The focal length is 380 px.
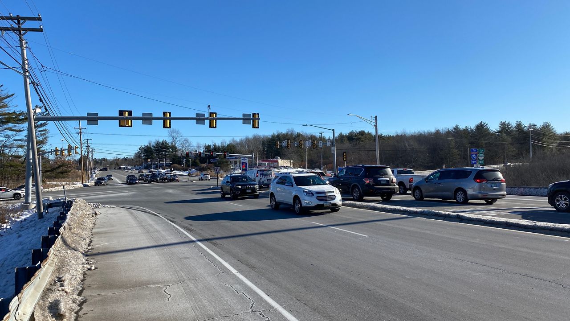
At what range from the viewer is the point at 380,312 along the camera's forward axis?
4.99m

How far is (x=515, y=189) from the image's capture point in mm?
27281

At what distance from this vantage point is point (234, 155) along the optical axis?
210 ft

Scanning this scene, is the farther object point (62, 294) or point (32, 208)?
point (32, 208)

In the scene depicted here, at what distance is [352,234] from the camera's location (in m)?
10.8

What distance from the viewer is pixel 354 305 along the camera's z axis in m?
5.30

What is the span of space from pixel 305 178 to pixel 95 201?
2107cm

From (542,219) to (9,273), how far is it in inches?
640

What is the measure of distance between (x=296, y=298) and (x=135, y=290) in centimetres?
288

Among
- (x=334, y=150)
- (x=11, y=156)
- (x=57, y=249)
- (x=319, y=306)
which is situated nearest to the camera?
(x=319, y=306)

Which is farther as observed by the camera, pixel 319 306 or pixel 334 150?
pixel 334 150

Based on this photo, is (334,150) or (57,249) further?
(334,150)

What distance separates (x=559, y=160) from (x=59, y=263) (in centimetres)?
3882

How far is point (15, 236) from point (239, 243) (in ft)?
40.5

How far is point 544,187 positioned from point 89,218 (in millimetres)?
27849

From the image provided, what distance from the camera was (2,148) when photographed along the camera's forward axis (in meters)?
48.6

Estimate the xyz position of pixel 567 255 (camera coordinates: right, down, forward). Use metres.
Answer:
(5.67, 1.91, 7.55)

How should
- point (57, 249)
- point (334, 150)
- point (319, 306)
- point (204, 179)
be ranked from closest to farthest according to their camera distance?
point (319, 306)
point (57, 249)
point (334, 150)
point (204, 179)

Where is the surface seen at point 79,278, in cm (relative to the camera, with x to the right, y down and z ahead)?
(-394, 226, 719)

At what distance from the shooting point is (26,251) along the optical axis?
40.5 ft

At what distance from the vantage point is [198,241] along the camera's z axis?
1069 cm

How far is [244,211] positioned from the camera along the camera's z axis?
58.5ft

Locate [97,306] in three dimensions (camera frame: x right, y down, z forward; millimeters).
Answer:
(-2874, 2226, 5758)
